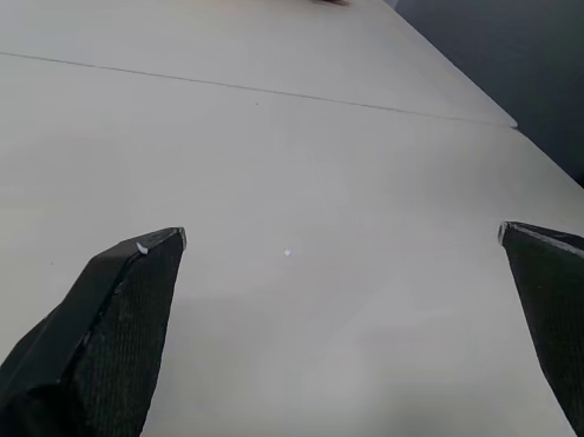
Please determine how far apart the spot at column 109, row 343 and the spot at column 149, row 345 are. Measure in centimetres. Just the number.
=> 1.6
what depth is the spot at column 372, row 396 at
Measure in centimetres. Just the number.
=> 12.9
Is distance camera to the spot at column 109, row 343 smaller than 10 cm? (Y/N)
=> Y.
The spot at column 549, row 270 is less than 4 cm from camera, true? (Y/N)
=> N.
